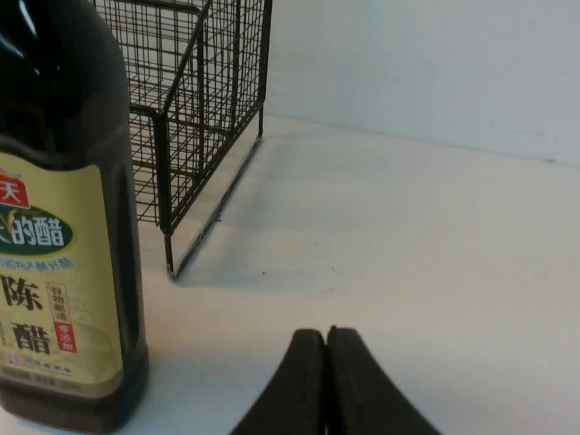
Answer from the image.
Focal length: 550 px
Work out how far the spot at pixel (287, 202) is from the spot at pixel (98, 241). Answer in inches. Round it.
11
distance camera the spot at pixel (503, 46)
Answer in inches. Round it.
21
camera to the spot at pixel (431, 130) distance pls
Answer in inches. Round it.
23
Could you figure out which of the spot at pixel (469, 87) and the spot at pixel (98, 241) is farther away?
spot at pixel (469, 87)
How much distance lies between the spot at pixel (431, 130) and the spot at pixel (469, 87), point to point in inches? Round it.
2
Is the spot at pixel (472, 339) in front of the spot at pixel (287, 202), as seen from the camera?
yes
